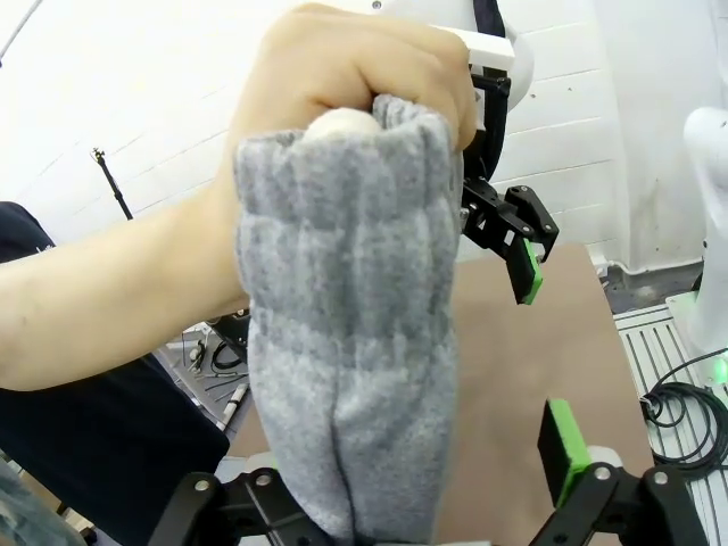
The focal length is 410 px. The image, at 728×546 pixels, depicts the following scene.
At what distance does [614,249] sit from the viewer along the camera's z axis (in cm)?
168.1

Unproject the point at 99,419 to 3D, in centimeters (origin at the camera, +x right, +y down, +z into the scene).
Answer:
(-36.0, 19.3, 45.9)

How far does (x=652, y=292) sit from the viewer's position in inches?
62.03

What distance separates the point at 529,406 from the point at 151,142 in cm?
210.6

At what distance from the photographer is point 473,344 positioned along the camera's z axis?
0.599m

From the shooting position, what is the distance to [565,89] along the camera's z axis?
4.483ft

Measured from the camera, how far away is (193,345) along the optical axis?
2.580m

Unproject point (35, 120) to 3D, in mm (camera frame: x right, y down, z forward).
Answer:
(-2097, -1016, 1889)

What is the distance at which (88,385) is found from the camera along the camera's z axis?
1.492 feet

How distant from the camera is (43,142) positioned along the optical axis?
1.981 meters

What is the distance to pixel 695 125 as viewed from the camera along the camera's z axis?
16.80 inches

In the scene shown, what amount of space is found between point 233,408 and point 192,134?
53.74 inches

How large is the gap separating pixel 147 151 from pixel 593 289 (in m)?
2.122

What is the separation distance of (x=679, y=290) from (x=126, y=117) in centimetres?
289.0

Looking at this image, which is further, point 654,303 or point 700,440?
point 654,303

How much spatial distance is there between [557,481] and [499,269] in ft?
2.146

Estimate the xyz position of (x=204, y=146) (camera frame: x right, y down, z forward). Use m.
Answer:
(-0.768, -0.641, 1.824)

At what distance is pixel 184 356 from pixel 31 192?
1.691 meters

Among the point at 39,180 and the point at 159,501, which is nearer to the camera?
the point at 159,501

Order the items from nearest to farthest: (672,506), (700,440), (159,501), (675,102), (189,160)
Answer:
(672,506) → (700,440) → (159,501) → (675,102) → (189,160)

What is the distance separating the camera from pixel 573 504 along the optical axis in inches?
3.15

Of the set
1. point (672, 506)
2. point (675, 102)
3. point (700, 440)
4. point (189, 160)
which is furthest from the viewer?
point (189, 160)

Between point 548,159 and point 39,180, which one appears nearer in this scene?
point 548,159
